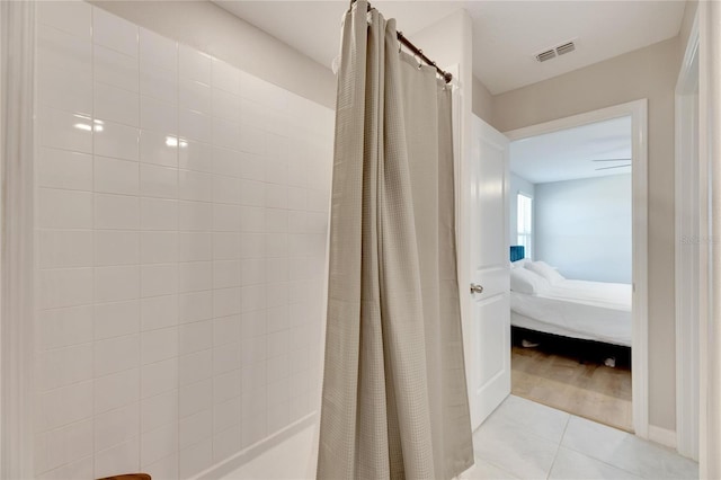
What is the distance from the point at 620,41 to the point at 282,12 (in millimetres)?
2011

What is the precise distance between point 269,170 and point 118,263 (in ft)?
2.79

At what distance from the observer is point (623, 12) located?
64.9 inches

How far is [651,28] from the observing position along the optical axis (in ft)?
5.76

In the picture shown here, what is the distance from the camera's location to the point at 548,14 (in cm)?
165

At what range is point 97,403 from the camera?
47.2 inches

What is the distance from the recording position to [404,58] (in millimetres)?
1218

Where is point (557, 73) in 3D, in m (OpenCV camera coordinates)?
(1.41, -1.19, 2.20)

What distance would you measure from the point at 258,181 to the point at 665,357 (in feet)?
8.50

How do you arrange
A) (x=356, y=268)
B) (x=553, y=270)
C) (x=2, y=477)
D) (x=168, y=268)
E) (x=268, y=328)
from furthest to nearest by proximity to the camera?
(x=553, y=270) > (x=268, y=328) > (x=168, y=268) > (x=356, y=268) > (x=2, y=477)

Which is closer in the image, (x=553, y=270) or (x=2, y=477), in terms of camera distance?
(x=2, y=477)

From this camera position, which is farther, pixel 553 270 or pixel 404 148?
pixel 553 270

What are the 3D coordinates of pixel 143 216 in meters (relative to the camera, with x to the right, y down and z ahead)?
(-0.93, -0.10, 1.31)

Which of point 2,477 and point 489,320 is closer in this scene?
point 2,477

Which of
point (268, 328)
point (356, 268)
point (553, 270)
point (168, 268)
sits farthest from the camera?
point (553, 270)

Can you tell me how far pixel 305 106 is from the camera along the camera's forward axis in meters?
1.96

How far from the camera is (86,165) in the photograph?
3.84ft

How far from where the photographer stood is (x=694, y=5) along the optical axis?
1.42m

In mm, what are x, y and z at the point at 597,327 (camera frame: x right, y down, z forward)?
(2274, 837, 2939)

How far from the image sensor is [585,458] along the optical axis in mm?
1734

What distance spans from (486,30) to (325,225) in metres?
1.52

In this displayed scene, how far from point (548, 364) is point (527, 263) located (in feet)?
6.46

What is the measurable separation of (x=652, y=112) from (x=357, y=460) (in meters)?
2.49
